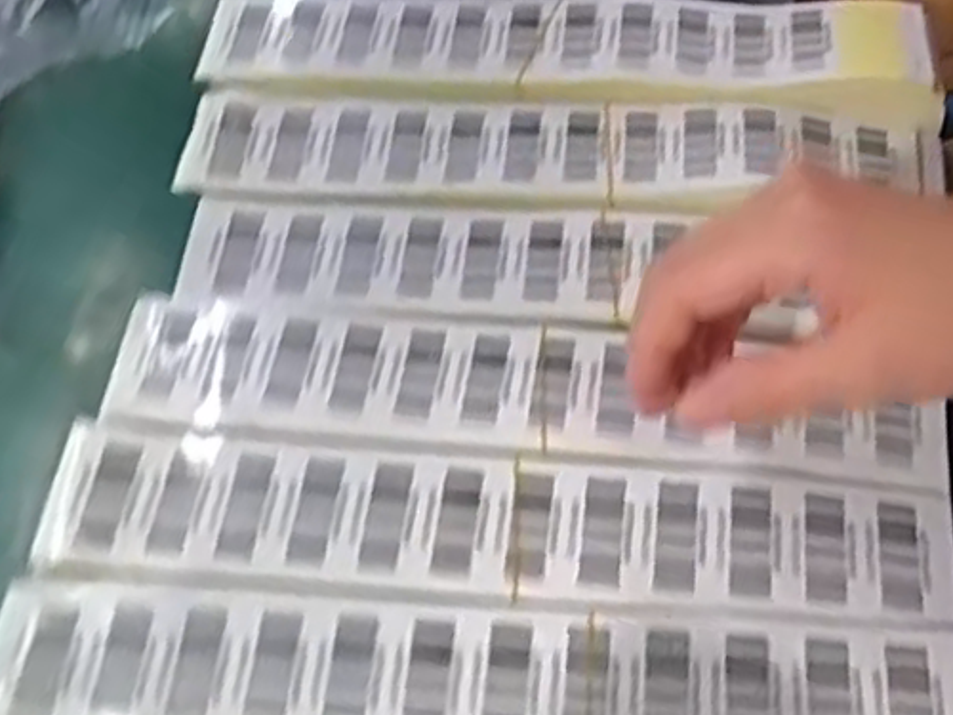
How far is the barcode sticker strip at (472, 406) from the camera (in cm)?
44.2
